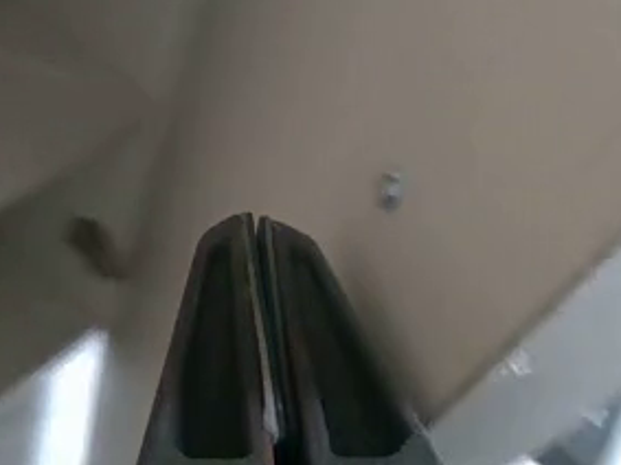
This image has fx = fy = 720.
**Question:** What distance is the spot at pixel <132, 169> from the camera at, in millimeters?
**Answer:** ~573 mm

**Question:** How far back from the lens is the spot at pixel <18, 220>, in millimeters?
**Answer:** ~692 mm

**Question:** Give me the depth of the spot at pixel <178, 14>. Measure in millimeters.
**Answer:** ~485 mm

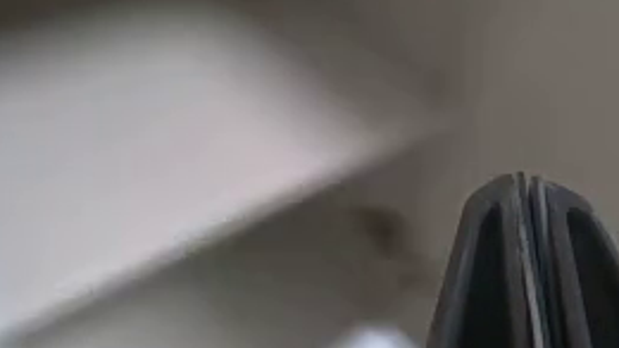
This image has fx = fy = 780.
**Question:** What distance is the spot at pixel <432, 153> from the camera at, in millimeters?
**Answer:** ~702 mm

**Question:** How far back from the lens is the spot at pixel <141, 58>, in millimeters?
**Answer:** ~623 mm

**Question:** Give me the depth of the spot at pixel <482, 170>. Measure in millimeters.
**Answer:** ~654 mm

